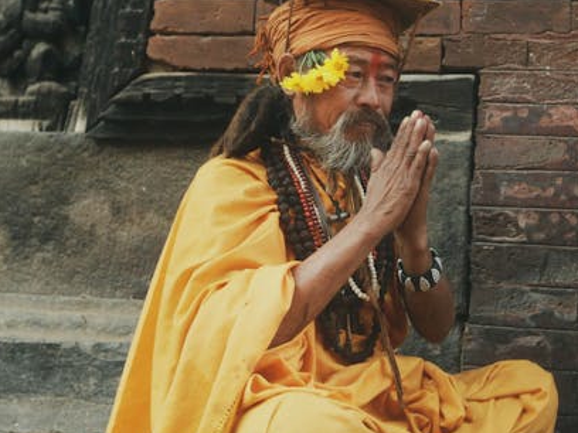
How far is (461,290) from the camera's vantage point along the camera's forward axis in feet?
10.2

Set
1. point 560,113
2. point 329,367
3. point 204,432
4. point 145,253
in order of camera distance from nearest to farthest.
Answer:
point 204,432 → point 329,367 → point 560,113 → point 145,253

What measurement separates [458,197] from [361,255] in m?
1.20

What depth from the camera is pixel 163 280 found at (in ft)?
7.41

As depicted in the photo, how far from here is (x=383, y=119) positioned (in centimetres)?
247

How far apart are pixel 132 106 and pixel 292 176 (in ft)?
4.41

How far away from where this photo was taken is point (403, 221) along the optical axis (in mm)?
2290

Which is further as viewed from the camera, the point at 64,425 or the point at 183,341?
the point at 64,425

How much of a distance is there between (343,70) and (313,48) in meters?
0.13

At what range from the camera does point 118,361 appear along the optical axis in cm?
344

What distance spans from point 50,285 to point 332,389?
6.29 ft

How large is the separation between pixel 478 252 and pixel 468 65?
72 cm

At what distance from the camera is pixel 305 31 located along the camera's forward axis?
2.53m

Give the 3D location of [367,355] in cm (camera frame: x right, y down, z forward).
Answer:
(23, 41, 247)

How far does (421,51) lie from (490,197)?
62cm

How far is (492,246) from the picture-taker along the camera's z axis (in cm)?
307

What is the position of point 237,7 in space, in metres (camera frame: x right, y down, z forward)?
(-0.20, -0.83, 3.48)

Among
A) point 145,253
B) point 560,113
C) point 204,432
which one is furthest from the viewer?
point 145,253

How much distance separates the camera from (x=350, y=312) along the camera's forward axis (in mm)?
2467

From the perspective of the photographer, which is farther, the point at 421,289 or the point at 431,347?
the point at 431,347

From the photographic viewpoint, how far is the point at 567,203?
9.92 ft

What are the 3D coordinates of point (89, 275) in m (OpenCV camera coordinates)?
(-0.84, 0.25, 3.73)

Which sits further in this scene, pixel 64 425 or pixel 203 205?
pixel 64 425
